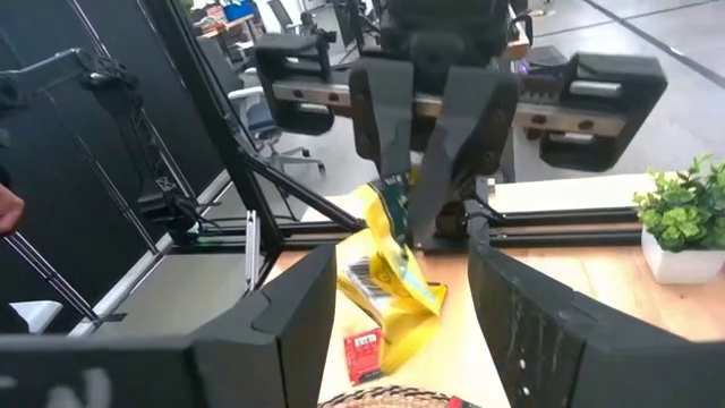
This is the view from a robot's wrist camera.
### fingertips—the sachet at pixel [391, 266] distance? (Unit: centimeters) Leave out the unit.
0.7

